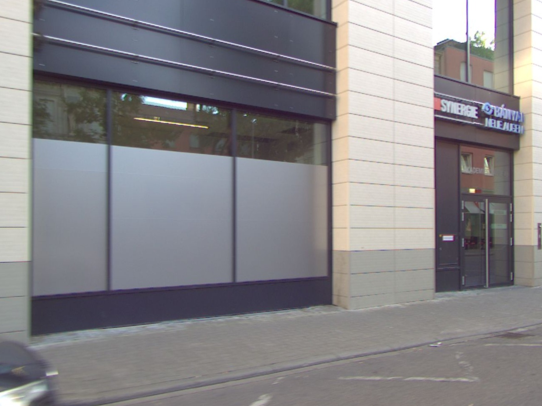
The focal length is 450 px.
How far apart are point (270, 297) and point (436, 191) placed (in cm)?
528

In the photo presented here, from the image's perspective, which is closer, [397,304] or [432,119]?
[397,304]

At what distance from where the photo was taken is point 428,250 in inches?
398

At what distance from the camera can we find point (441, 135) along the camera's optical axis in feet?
37.1

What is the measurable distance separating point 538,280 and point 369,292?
20.1ft

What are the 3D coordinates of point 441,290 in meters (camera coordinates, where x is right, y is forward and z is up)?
(3.85, 10.56, -1.92)

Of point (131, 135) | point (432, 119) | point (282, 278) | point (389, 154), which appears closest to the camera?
point (282, 278)

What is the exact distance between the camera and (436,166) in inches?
447

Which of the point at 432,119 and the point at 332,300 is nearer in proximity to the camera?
the point at 332,300

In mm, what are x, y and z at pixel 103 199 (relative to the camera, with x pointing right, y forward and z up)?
(-2517, 6554, 59)

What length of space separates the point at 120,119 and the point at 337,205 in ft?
47.2

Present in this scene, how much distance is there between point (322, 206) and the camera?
915 cm

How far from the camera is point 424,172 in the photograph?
1015 cm

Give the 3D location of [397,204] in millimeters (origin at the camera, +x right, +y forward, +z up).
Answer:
(2601, 9628, -40)

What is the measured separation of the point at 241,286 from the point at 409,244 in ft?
13.1

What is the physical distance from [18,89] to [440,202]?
937 cm

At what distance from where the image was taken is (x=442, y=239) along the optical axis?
36.8 feet

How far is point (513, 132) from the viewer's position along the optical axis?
12971mm

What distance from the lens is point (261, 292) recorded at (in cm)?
819

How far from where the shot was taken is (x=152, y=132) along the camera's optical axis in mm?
20243

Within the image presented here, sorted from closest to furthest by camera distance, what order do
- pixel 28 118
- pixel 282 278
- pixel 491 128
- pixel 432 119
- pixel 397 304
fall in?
pixel 28 118
pixel 282 278
pixel 397 304
pixel 432 119
pixel 491 128

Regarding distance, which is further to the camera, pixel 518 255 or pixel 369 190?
pixel 518 255

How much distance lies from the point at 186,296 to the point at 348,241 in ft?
11.1
